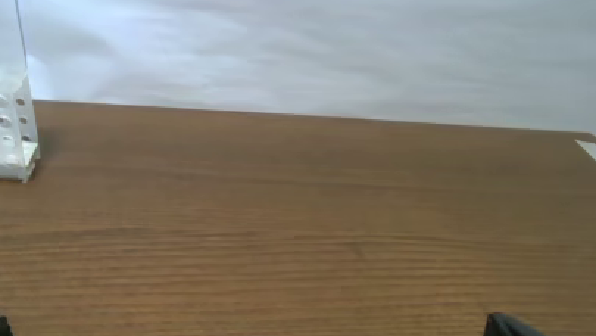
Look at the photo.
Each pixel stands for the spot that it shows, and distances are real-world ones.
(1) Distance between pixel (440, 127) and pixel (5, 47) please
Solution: 564 mm
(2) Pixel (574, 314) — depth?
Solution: 390 mm
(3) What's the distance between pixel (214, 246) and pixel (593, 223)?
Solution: 387 mm
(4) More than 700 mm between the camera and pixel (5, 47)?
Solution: no
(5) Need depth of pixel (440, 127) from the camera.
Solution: 683 mm
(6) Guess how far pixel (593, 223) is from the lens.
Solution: 517 mm
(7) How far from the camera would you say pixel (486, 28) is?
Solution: 630 mm
